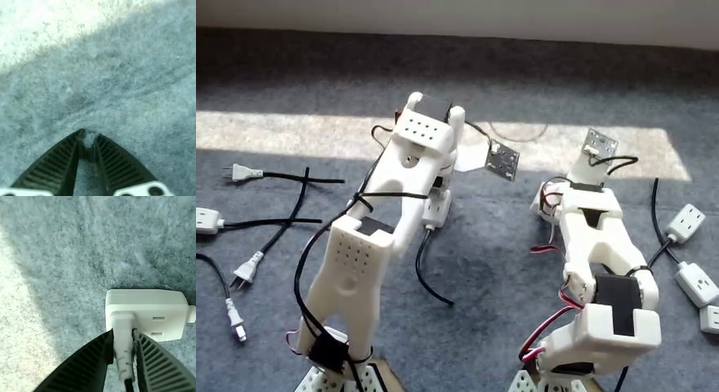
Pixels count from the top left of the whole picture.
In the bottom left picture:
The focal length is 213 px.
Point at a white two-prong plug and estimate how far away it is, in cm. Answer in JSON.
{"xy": [122, 321], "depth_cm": 12.4}
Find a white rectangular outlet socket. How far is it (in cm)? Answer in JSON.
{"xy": [158, 304], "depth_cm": 12.5}
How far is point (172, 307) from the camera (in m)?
0.12
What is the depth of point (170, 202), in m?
0.11
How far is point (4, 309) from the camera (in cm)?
13.4
